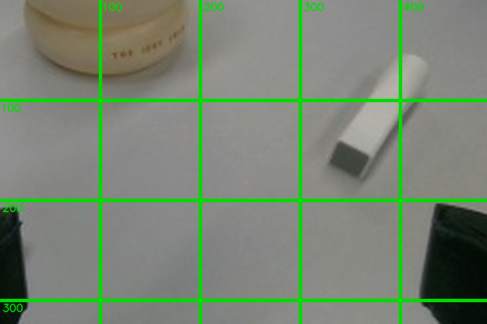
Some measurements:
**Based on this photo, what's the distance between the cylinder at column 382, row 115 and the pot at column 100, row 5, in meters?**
0.159 m

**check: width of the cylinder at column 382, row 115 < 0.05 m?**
yes

